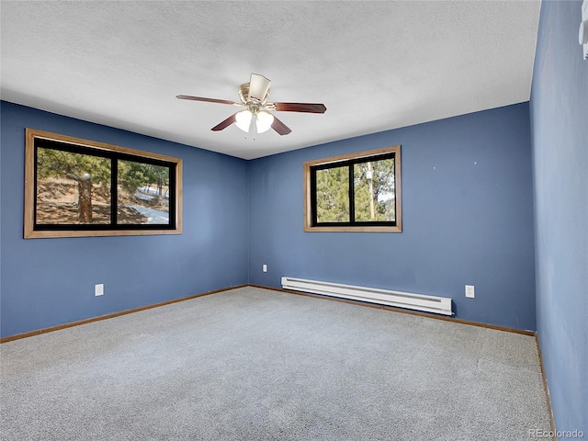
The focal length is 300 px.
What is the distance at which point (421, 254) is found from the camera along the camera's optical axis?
11.8 ft

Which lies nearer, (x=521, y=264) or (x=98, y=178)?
(x=521, y=264)

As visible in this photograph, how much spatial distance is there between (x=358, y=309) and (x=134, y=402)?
2.67 m

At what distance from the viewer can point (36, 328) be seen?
3031 millimetres

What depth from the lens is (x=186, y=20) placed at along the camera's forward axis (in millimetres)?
1788

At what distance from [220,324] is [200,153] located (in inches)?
104

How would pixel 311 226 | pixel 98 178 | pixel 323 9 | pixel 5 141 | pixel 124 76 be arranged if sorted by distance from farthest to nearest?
pixel 311 226 → pixel 98 178 → pixel 5 141 → pixel 124 76 → pixel 323 9

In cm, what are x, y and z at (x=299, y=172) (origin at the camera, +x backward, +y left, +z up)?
(-475, -9, 75)

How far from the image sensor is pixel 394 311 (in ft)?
12.1

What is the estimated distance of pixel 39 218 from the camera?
10.2ft

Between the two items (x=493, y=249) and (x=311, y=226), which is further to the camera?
(x=311, y=226)

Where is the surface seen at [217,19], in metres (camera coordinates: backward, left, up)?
(-1.78, 0.45, 1.17)

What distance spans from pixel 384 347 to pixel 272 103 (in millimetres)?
2266

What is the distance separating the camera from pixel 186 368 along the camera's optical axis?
2.24 m

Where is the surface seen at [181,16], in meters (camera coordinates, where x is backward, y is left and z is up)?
(-1.75, 0.65, 1.17)

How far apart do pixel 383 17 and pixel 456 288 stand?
9.10ft

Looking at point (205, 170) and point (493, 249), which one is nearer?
point (493, 249)

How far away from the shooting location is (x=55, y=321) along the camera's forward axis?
316cm

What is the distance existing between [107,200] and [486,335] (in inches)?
170

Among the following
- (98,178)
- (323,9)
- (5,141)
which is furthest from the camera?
(98,178)

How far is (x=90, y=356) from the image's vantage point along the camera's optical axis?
98.0 inches

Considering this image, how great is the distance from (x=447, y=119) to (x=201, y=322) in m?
3.54

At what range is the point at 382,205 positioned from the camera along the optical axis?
4.01m
